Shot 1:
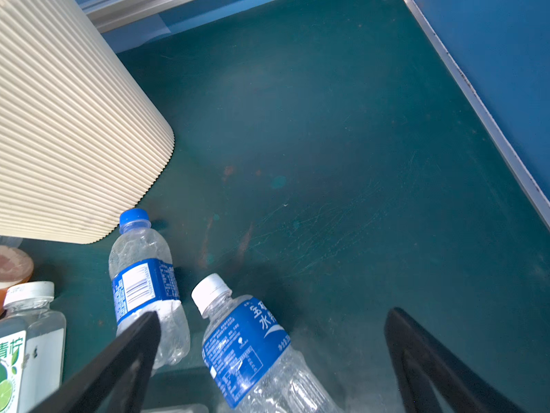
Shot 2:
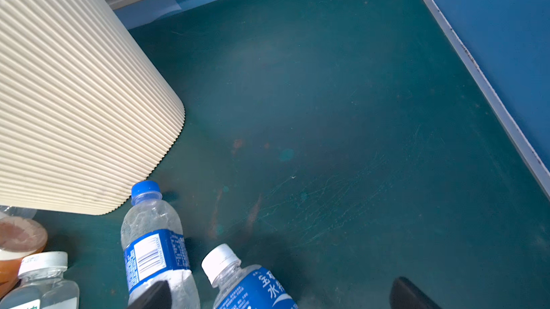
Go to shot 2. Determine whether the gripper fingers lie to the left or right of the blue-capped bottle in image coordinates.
Right.

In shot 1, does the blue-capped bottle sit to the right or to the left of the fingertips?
Left.

